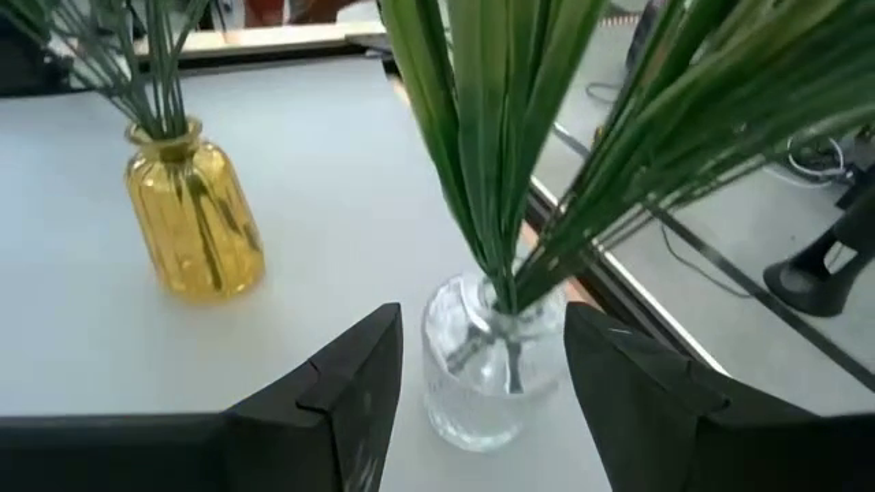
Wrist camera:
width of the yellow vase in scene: 0.059 m.
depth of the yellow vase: 0.241 m.
